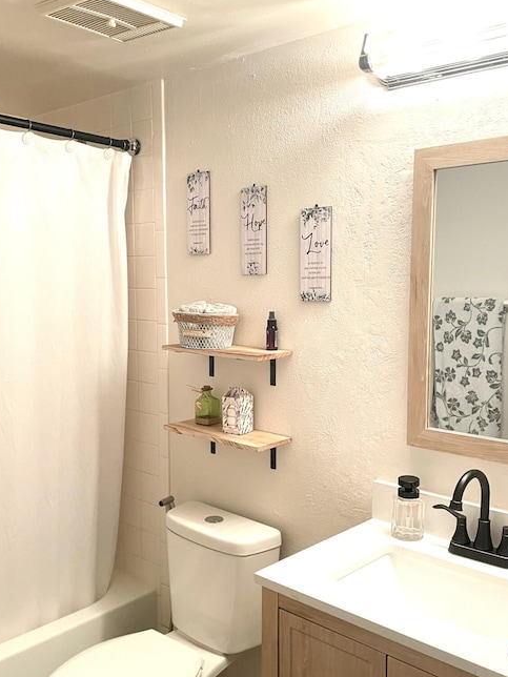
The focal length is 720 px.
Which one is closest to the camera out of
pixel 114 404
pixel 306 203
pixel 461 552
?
pixel 461 552

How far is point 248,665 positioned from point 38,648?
70cm

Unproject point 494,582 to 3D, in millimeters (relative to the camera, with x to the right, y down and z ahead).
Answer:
(558, 566, 1644)

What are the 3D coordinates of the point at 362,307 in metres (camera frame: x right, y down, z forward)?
(0.30, -0.08, 1.98)

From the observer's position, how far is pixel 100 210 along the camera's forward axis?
2462mm

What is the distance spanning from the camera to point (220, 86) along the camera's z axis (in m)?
2.29

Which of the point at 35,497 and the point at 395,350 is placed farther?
the point at 35,497

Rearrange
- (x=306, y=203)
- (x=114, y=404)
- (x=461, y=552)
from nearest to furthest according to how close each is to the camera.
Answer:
(x=461, y=552), (x=306, y=203), (x=114, y=404)

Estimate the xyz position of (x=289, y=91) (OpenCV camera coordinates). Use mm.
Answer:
(103, -710, 2113)

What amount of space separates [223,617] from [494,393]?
105 cm

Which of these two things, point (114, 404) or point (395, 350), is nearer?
point (395, 350)

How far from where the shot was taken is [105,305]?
2.49m

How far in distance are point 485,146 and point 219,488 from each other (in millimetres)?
1354

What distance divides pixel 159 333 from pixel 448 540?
4.05 feet

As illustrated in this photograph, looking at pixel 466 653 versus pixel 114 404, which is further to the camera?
pixel 114 404

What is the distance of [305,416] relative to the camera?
2141 mm

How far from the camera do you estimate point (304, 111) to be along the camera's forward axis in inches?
82.1

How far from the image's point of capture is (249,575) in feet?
6.90

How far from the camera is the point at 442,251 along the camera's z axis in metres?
1.80

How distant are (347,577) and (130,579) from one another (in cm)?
127

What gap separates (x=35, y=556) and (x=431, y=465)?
134 centimetres

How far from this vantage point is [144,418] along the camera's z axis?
2.65 meters

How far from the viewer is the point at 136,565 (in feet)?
8.95
